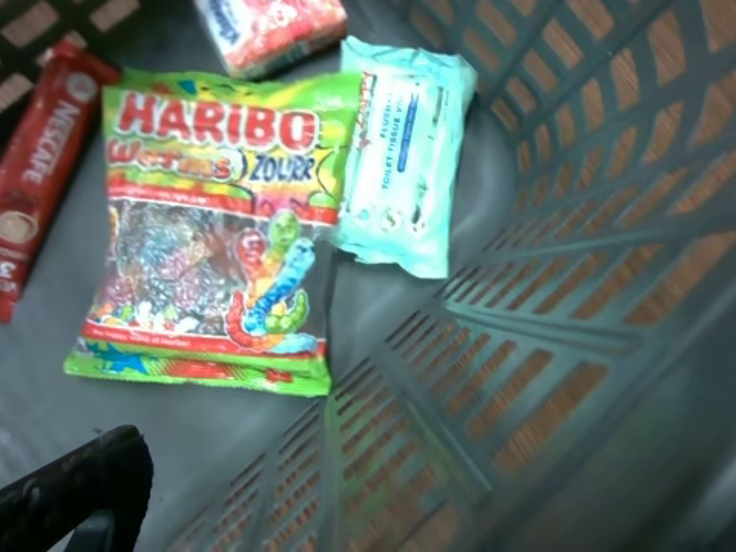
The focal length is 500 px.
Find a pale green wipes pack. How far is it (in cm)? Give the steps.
Position in the image: (419, 83)
Opposite edges: (380, 262), (411, 50)
Span in the image = √((411 − 380)² + (262 − 50)²) = 214 px
Real span ≈ 12.1 cm
Distance from the camera = focal length × real span ÷ span in the image = 500 × 12.1 ÷ 214 = 28.3 cm
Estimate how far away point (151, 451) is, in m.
0.274
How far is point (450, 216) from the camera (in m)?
0.285
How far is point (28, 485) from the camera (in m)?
0.069
